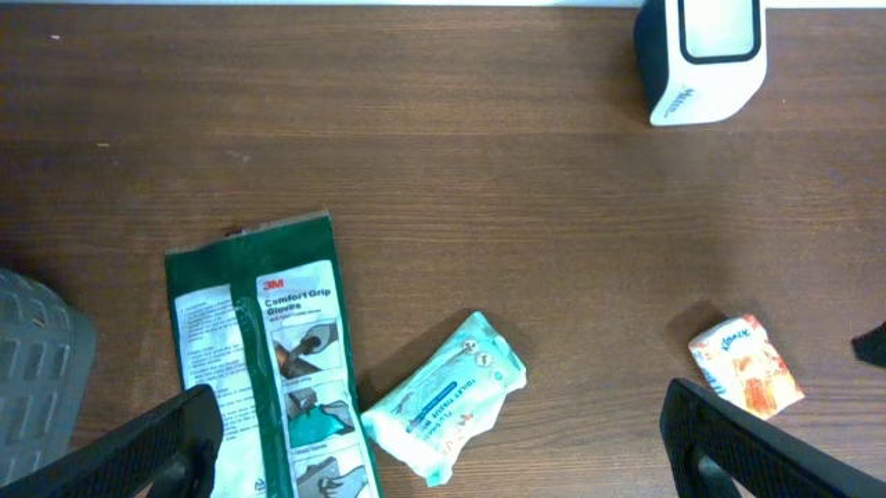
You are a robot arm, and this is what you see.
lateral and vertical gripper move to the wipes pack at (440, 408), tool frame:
left by 0.1 in, then down by 6.7 in
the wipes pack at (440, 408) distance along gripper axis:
6.5 in
